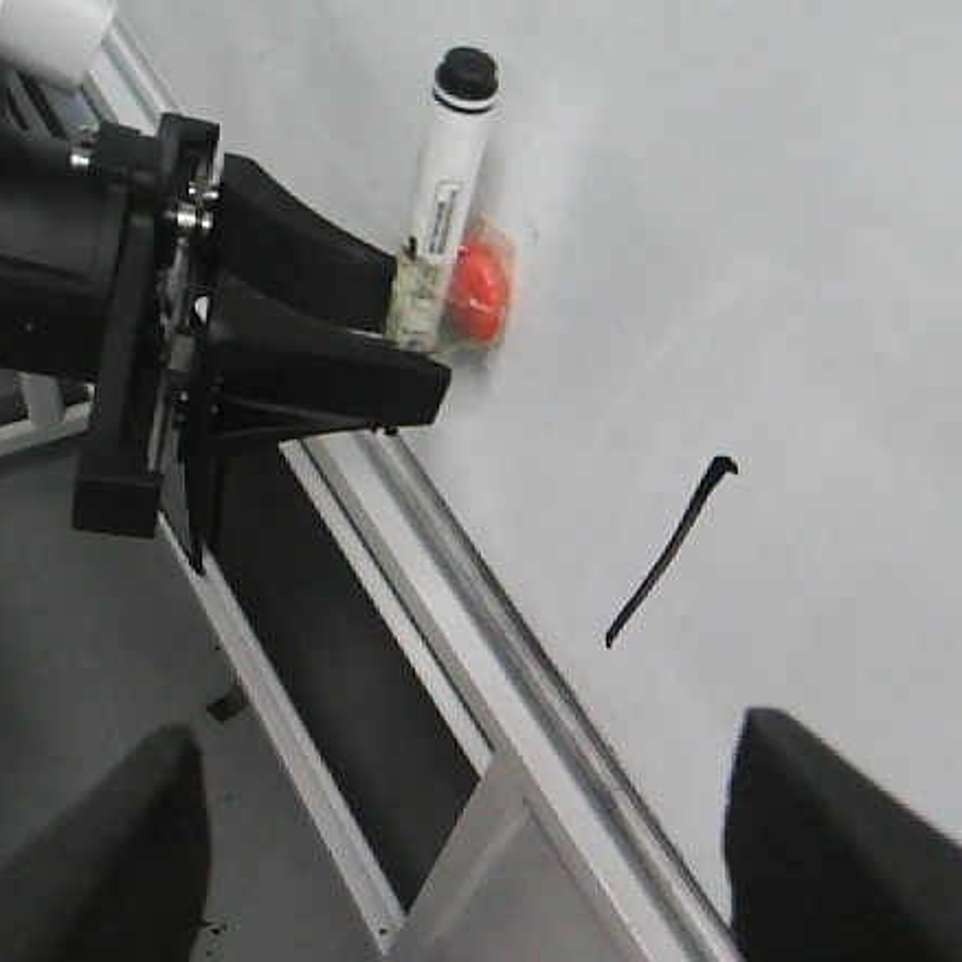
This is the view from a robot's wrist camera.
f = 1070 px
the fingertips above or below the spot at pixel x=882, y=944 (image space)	Above.
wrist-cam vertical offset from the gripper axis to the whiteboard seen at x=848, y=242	4.6 centimeters up.
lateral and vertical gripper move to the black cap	0.1 centimeters to the left / 7.6 centimeters up.
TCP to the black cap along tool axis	16.5 centimeters.
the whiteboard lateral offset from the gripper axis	6.8 centimeters to the right.
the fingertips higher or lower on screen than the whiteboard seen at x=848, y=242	Lower.
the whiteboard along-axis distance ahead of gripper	10.2 centimeters.
